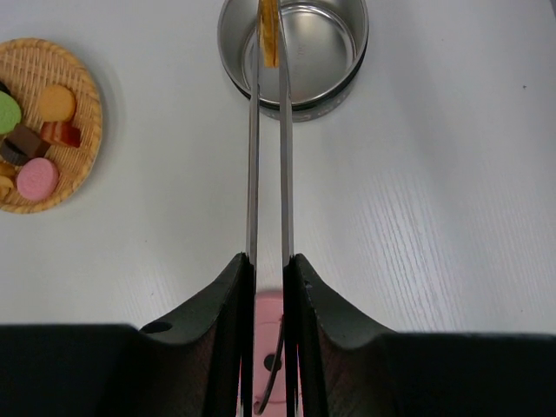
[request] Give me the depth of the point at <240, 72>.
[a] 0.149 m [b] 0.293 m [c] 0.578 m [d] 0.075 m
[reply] [b]
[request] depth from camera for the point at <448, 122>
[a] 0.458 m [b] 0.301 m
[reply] [b]
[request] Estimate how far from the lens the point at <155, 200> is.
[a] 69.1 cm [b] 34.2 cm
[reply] [b]
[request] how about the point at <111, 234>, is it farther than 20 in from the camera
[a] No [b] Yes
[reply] [a]
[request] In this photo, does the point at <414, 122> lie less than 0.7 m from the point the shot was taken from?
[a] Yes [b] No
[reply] [a]
